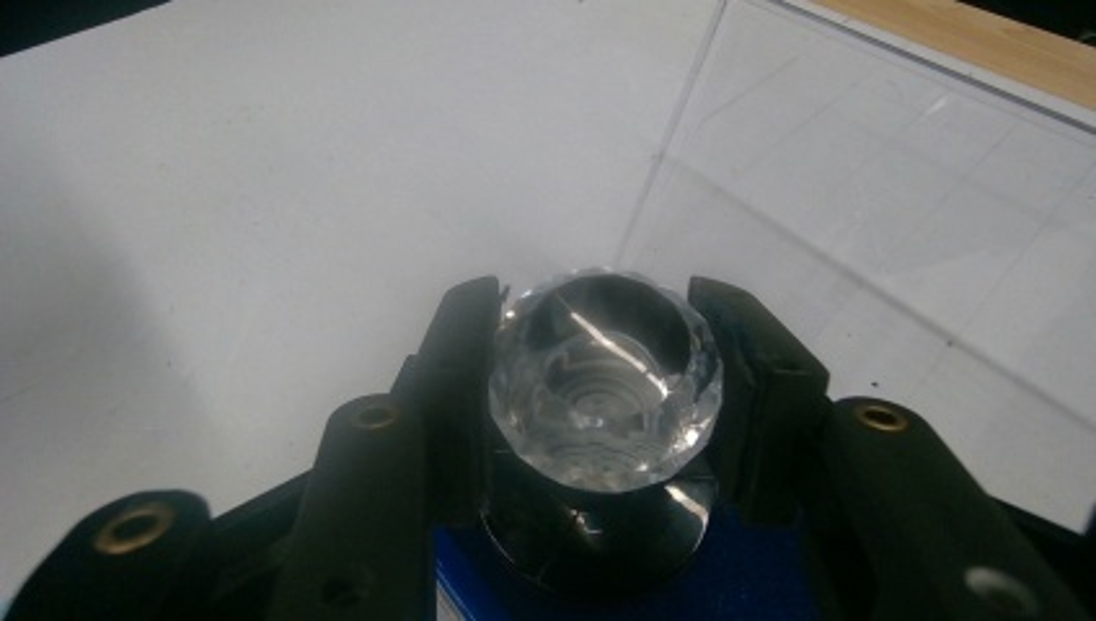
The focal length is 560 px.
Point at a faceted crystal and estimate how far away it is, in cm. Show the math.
Location: (606, 376)
Edge pixels: (606, 272), (606, 490)
Size in the image = 490 − 272 = 218 px
Real size ≈ 3.5 cm
Distance = focal length × real size ÷ size in the image = 560 × 3.5 ÷ 218 = 9.0 cm
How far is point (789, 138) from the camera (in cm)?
22.8
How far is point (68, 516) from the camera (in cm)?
14.7
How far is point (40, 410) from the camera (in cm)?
16.5
